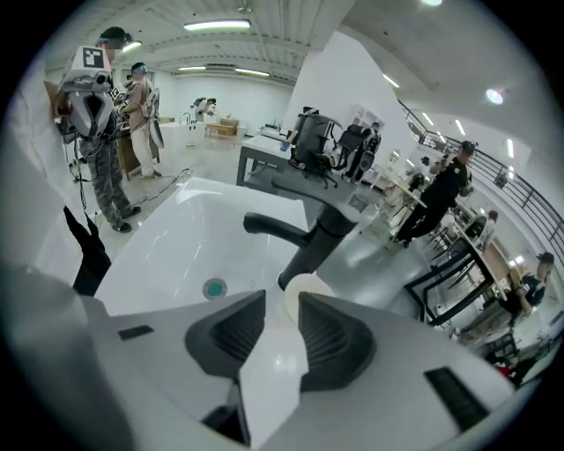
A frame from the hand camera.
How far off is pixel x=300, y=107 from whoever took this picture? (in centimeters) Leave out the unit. 223.3
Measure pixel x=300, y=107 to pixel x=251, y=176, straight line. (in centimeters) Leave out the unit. 231.6
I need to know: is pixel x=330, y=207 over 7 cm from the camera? yes
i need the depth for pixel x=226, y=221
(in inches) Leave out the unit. 13.9
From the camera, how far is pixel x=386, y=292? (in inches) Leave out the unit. 36.5
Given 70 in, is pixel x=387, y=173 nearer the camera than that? no
